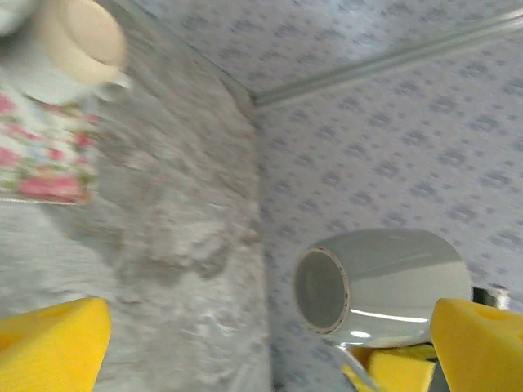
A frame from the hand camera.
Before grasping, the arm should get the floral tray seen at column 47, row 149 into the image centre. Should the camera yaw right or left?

left

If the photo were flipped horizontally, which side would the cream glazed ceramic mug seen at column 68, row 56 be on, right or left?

right

